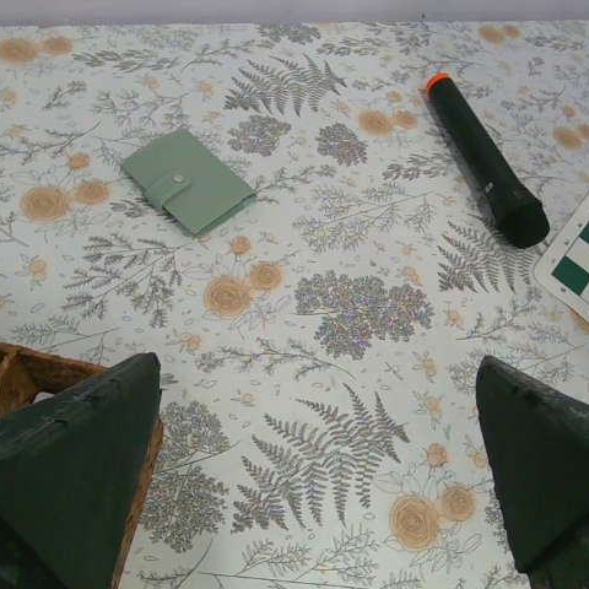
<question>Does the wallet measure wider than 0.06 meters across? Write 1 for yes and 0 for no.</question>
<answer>1</answer>
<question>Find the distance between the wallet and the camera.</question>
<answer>0.488 meters.</answer>
